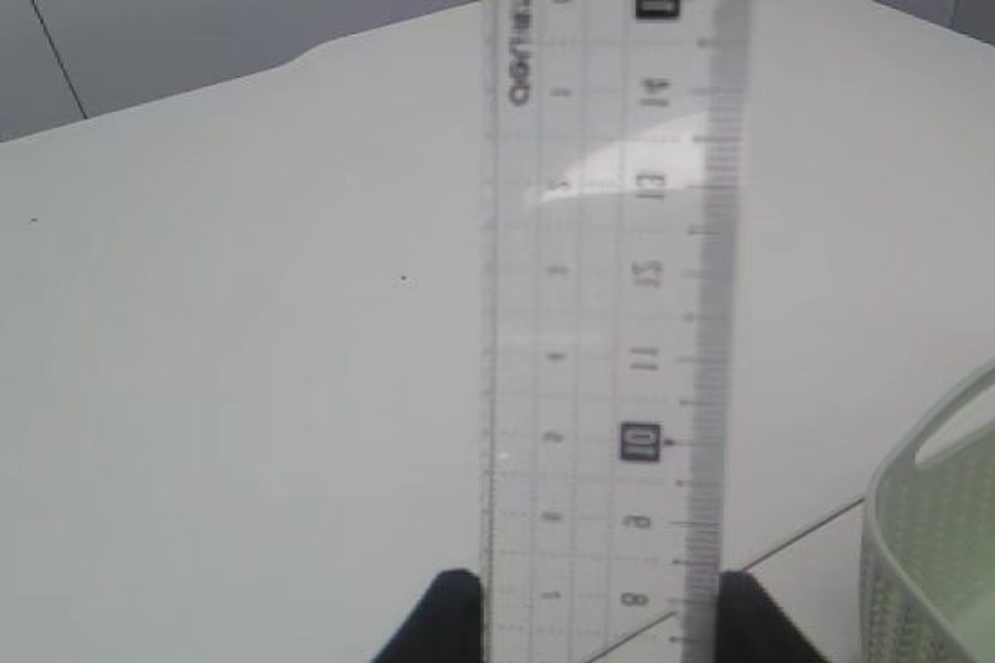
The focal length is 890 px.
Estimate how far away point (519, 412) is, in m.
0.11
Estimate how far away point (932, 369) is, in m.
0.41
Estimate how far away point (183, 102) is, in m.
0.67
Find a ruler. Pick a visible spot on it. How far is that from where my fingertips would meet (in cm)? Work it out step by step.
Where the fingertips would meet: pixel (595, 638), depth ≈ 12.0 cm
Ruler: pixel (616, 94), depth ≈ 10.6 cm
Forward = object depth - fingertip depth = 10.6 - 12.0 = -1.4 cm
Right of the fingertips ≈ 0.2 cm
Down from the fingertips ≈ -6.9 cm
Total distance = √(forward² + right² + down²) = √((-1.4)² + 0.2² + (-6.9)²) = 7.0 cm
